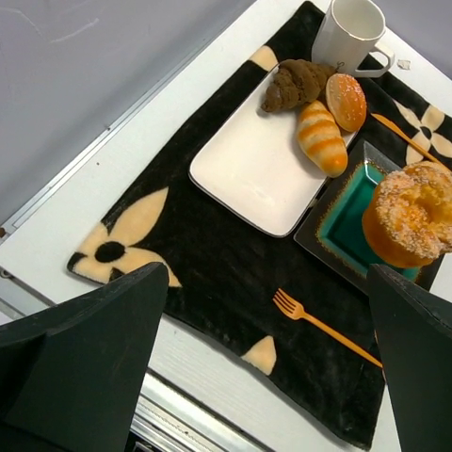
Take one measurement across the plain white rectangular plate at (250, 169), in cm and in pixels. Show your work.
Real size ≈ 15.8 cm
Opposite edges: (228, 119), (314, 196)
Apparent size = sqrt((314 - 228)^2 + (196 - 119)^2) = 115 px
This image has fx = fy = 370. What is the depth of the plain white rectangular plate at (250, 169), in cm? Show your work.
Depth = focal length * real size / apparent size = 370 * 15.8 / 115 = 50.8 cm
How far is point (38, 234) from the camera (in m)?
0.42
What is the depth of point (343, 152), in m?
0.50
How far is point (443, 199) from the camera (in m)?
0.42
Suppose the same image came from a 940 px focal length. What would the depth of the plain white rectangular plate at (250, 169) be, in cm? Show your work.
Depth = focal length * real size / apparent size = 940 * 15.8 / 115 = 129.1 cm
